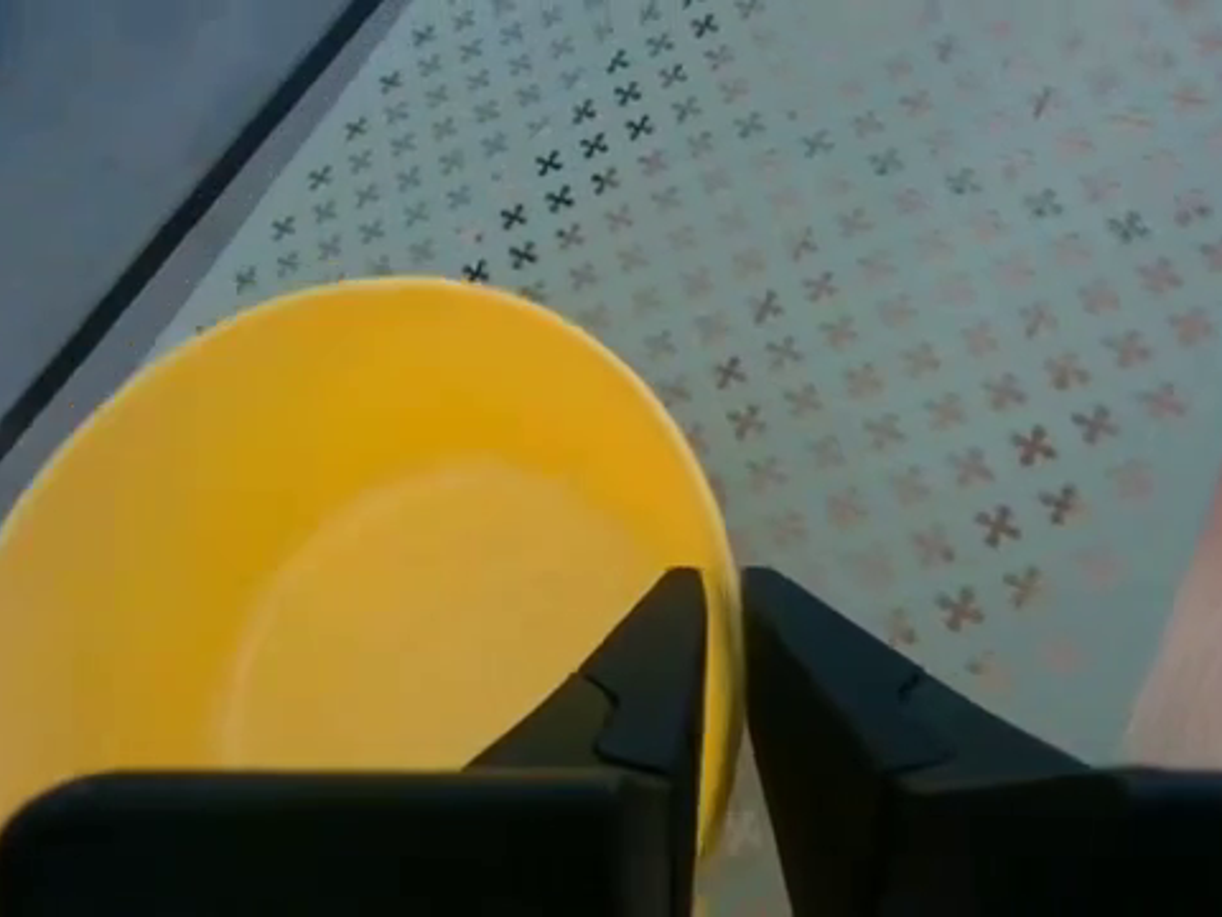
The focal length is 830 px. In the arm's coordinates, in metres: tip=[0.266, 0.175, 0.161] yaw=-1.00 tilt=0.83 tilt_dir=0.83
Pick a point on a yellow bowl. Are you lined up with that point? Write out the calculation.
Yellow bowl: at (352, 523)
Going straight down, the gripper lands at: (768, 665)
Error right in the image ≈ -0.075 m
Error up in the image ≈ 0.028 m
Image right, in the arm's axes = (cos(yaw), sin(yaw)) = (cos(-1.00), sin(-1.00)) = (0.540, -0.841)
Image up, in the arm's axes = (-sin(yaw), cos(yaw)) = (0.841, 0.540)
Move = error right * image right + error up * image up = -0.075 * (0.540, -0.841) + 0.028 * (0.841, 0.540) = (-0.017, 0.078) m
Goal = tip + move = (0.266, 0.175) + (-0.017, 0.078) = (0.249, 0.253) m
Distance to move = sqrt((-0.017)^2 + 0.078^2) = 0.080 m
Lined up (within 0.02 m)? 0.080 >= 0.02, so no
